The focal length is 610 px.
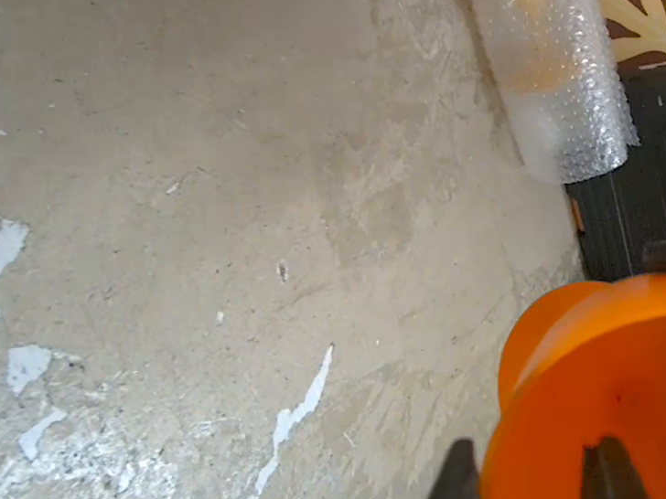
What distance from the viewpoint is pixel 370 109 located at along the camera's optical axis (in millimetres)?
391

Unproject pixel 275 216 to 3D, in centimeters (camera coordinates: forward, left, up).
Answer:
(34.2, 2.6, 1.8)

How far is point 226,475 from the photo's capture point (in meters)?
0.328

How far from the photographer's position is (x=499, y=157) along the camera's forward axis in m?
0.502

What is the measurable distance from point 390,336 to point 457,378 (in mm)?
83

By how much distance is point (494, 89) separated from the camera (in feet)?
1.635

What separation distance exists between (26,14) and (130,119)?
50 mm

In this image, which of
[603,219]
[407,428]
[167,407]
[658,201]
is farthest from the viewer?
[603,219]

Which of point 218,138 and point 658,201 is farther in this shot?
point 658,201

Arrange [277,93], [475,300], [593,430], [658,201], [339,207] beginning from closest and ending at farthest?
[593,430] < [277,93] < [339,207] < [475,300] < [658,201]

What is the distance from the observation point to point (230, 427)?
32.9 centimetres

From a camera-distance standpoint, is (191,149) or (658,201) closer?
(191,149)

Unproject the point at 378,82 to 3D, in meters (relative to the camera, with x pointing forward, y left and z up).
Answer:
(0.394, -0.028, 0.099)

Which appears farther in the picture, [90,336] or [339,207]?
[339,207]

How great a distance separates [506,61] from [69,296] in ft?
1.073

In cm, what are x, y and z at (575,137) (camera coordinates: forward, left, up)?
(45.1, -18.6, 7.9)

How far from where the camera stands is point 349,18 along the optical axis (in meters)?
0.375

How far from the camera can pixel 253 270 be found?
0.335 meters

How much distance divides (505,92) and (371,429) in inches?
10.05

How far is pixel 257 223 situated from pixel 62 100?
3.87 inches

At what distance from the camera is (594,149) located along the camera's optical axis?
1.480ft

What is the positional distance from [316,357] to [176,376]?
0.258ft

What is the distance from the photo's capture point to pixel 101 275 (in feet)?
0.936
